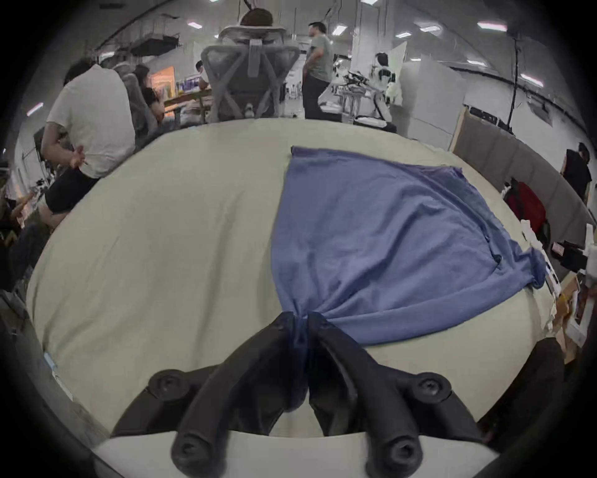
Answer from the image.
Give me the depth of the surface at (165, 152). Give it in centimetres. 49.7 cm
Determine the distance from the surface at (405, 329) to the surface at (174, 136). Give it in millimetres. 1146 mm
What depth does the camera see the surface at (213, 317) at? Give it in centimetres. 14.7 cm
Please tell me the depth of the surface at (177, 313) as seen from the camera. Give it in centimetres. 14.4 cm
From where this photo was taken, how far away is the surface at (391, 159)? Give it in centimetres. 47.6 cm
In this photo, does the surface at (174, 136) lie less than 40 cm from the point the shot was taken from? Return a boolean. False
